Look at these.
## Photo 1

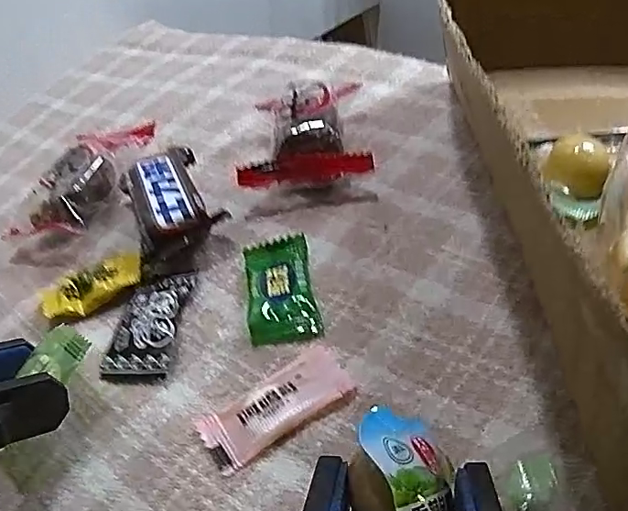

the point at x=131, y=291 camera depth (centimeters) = 22.0
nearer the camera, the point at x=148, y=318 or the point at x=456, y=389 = point at x=456, y=389
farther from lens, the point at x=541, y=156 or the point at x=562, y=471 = point at x=541, y=156
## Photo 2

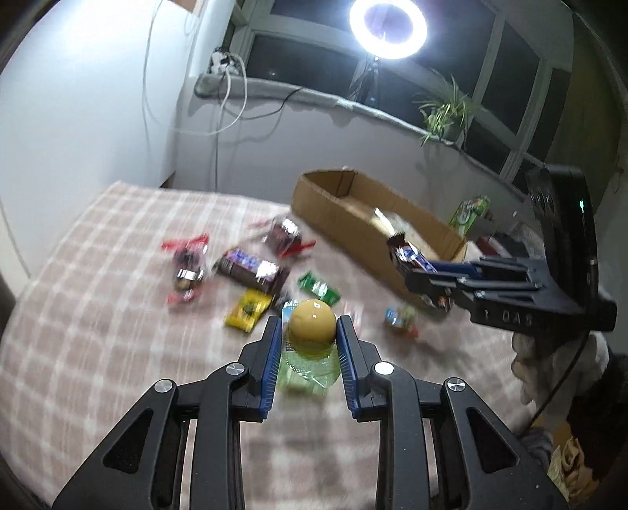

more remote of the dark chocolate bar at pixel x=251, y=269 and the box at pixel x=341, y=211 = box
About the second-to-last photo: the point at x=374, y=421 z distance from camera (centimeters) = 11.6
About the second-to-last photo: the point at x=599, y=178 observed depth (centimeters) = 19.0
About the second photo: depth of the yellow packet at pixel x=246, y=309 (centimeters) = 20.6
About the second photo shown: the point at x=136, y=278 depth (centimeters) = 19.7
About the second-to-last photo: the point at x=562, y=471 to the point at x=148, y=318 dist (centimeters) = 14.5
